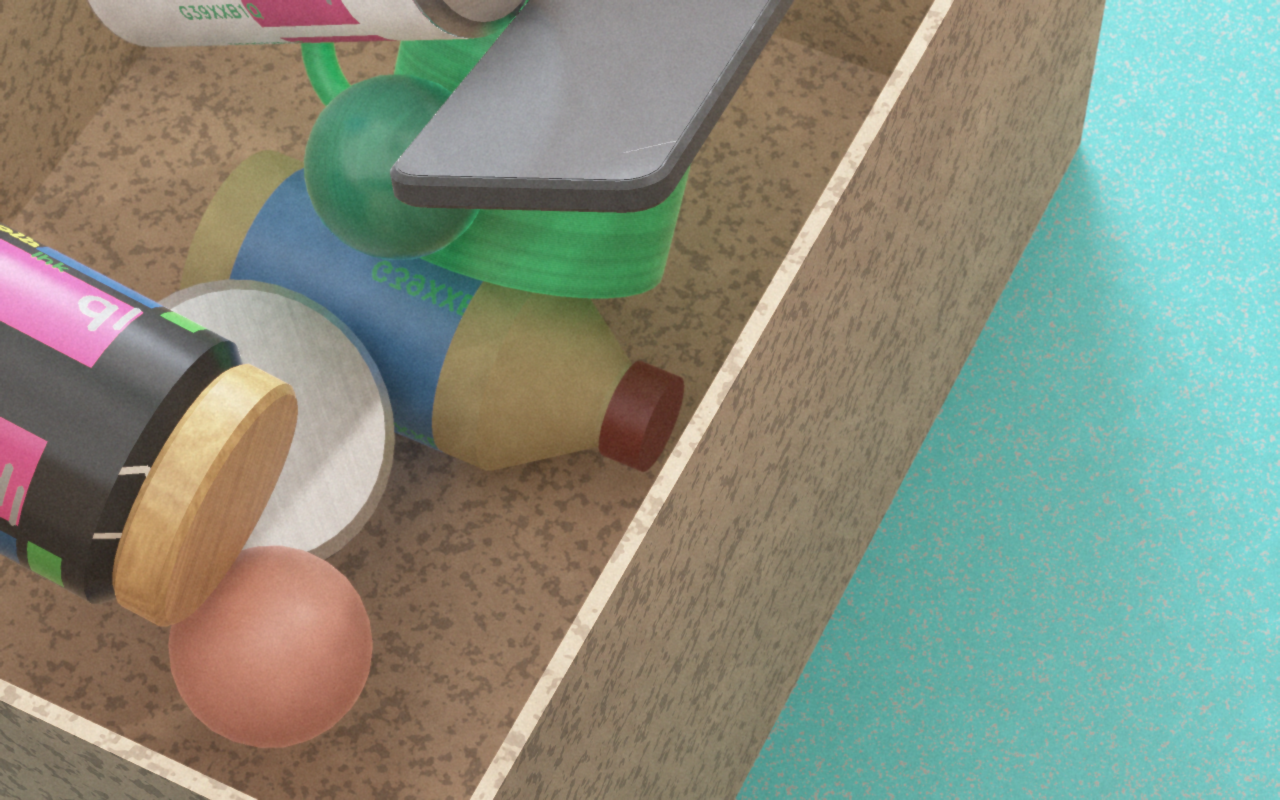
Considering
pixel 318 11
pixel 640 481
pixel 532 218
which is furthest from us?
pixel 640 481

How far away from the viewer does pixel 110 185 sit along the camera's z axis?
918mm

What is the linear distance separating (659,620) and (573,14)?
0.578 ft

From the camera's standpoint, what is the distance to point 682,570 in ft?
2.079

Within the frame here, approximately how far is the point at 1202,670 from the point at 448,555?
22.3 centimetres

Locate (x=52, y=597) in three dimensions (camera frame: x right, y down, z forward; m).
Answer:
(-0.173, 0.058, 0.834)

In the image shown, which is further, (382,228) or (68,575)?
(382,228)

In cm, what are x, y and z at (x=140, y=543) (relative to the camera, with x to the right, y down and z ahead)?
(-12.0, 3.5, 68.1)

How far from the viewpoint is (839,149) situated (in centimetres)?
92.0

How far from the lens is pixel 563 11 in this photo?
0.727 metres

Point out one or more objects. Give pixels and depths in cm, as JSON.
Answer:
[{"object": "ball", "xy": [273, 649], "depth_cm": 72.6}, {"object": "bottle", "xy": [445, 335], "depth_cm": 80.9}]

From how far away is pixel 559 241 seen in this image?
78.9cm

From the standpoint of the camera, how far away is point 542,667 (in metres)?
0.818

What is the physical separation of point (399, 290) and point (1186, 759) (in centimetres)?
26.1

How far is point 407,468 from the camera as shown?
0.856m

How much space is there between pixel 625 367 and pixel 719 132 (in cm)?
13.2

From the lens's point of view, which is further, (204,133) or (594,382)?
(204,133)

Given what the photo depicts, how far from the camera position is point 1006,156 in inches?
31.84
